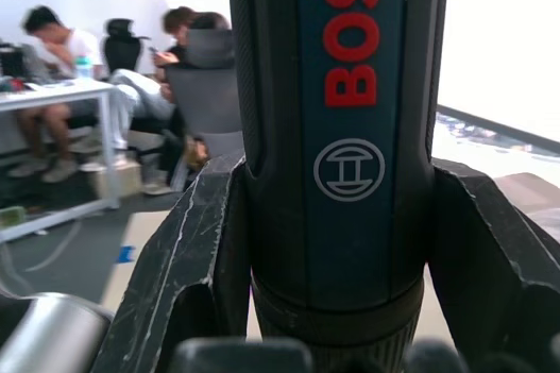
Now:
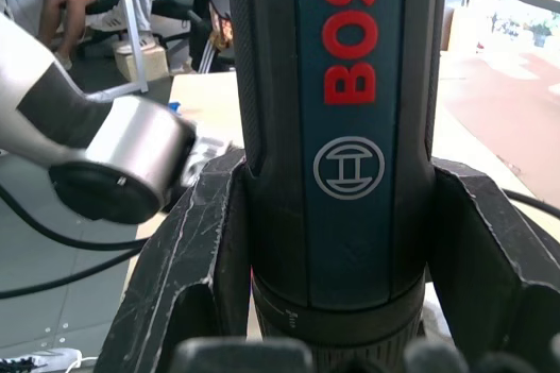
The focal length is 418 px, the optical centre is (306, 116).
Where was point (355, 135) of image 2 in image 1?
moved
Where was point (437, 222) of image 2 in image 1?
on the gripper
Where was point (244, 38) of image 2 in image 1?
on the gripper
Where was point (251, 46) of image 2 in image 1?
on the gripper
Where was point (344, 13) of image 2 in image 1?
moved
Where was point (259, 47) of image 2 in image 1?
on the gripper
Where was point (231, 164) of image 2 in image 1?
on the gripper
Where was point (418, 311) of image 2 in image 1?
on the gripper
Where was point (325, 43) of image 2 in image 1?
moved
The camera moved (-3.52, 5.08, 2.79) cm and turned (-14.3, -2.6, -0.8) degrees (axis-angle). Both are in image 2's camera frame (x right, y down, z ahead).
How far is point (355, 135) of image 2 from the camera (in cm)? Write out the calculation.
Same point in image 1: it moved, so can't triangulate
Depth ≈ 6.5 cm
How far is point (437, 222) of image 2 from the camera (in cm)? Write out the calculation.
Same point in image 1: it moves with the camera, so can't triangulate
Depth ≈ 8.1 cm
